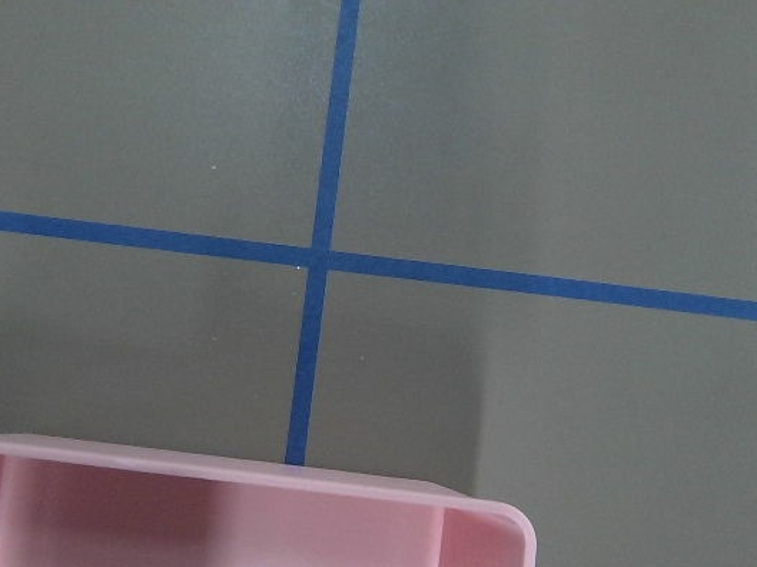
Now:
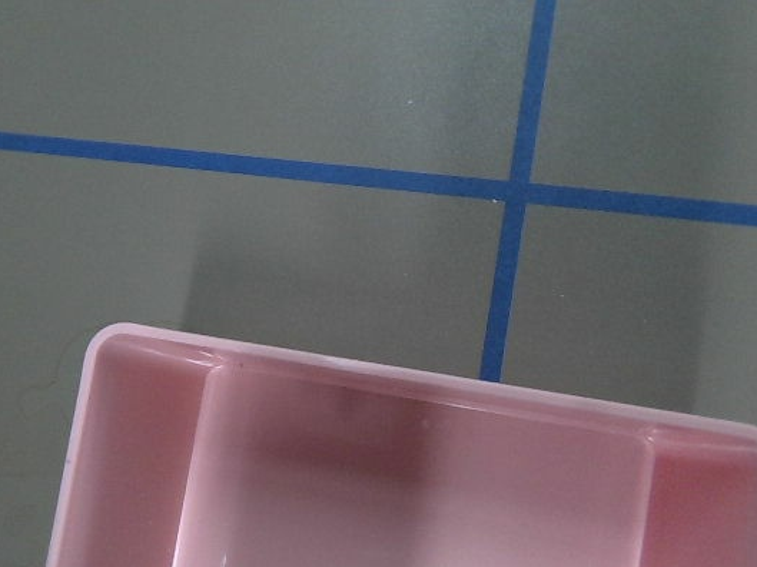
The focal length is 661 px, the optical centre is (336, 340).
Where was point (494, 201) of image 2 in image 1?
[298, 267]
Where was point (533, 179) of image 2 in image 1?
[333, 247]
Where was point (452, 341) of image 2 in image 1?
[261, 404]
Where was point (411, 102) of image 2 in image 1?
[215, 167]
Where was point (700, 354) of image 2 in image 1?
[482, 409]
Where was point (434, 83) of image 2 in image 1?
[237, 149]
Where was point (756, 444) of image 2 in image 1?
[508, 519]
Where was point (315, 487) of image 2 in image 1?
[127, 557]
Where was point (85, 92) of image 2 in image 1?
out of view
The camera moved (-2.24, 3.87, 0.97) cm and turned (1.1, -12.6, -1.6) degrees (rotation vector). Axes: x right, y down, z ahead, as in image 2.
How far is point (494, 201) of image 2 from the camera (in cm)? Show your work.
In image 1: (298, 267)
Lens distortion: small
With the camera's turn undone = (298, 267) rotated by (-1.1, 12.6, 1.6) degrees = (446, 280)
Shift in y = 280 - 201 = 79 px
Pixels from centre = 280 - 340 = -60 px
Depth = (focal length * move down - pixels from centre * move ahead) / shift = (661 * 3.87 - (-60) * 0.97) / 79 = (2558.07 - (-58.2)) / 79 = 2616.27 / 79 = 33.1 cm
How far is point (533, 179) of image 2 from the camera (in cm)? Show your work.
In image 1: (333, 247)
Lens distortion: small
With the camera's turn undone = (333, 247) rotated by (-1.1, 12.6, 1.6) degrees = (483, 260)
Shift in y = 260 - 179 = 81 px
Pixels from centre = 260 - 340 = -80 px
Depth = (focal length * move down - pixels from centre * move ahead) / shift = (661 * 3.87 - (-80) * 0.97) / 81 = (2558.07 - (-77.6)) / 81 = 2635.67 / 81 = 32.5 cm
